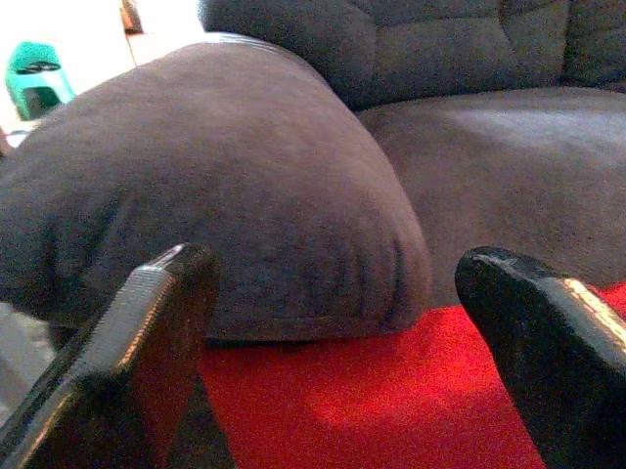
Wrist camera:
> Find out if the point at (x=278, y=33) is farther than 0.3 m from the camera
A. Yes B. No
A
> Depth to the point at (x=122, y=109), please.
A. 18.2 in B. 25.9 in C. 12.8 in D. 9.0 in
D
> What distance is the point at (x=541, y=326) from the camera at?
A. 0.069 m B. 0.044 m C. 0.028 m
A
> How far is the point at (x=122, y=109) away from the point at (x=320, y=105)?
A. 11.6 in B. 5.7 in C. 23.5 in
B
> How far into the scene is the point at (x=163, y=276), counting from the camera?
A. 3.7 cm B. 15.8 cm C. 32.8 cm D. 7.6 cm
D
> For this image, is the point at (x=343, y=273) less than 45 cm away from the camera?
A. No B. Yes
B
